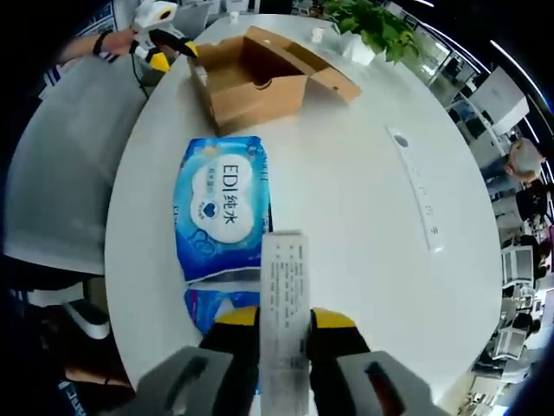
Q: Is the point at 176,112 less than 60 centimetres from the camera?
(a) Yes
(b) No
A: a
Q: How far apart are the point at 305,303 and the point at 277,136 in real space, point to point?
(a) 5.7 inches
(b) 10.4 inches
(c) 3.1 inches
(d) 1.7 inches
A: b
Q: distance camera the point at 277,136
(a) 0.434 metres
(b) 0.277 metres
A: b
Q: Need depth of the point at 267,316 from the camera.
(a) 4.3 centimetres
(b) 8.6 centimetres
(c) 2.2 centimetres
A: b
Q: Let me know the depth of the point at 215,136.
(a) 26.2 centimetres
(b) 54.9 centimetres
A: a
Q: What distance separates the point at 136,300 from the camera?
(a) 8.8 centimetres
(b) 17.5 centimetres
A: b
